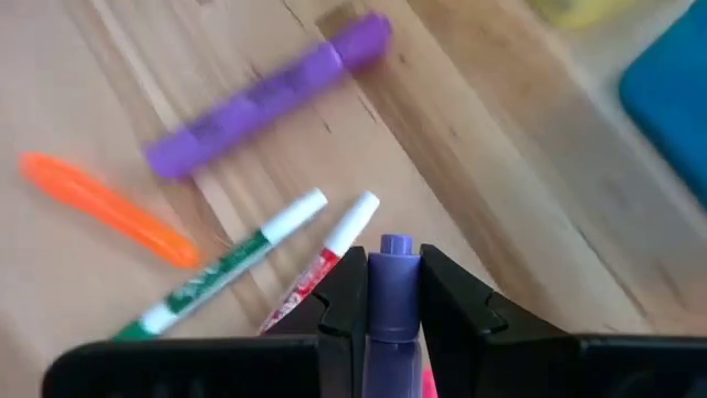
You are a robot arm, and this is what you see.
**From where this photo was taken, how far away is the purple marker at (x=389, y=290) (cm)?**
9.0 cm.

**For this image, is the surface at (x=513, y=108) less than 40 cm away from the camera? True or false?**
True.

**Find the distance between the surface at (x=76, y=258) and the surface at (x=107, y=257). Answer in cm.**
Approximately 1.4 cm.

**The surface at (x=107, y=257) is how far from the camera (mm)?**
Close to 161 mm.

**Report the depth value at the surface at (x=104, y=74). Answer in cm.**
Close to 17.3 cm.

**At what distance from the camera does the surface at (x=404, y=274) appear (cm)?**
About 9.1 cm.

